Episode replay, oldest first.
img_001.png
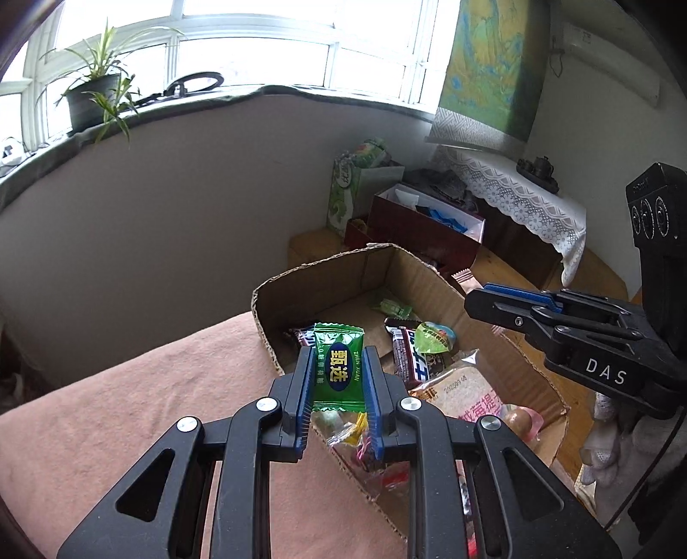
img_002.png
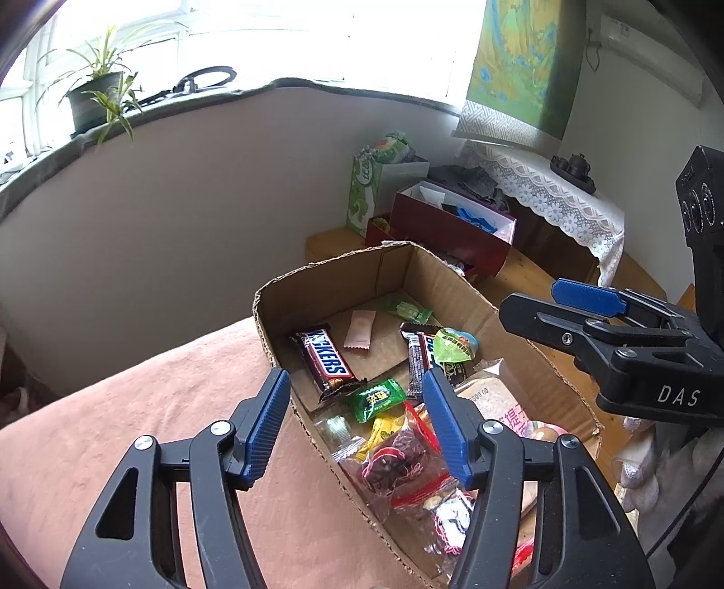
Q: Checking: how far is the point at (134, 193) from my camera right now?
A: That's 402 mm.
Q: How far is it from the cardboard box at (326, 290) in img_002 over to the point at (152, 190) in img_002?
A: 486 mm
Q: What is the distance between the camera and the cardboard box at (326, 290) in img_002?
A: 247 mm, roughly.
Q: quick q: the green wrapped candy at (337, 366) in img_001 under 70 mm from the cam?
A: no
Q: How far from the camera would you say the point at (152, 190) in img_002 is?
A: 427 mm, roughly.
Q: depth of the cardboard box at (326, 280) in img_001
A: I'd estimate 256 mm.
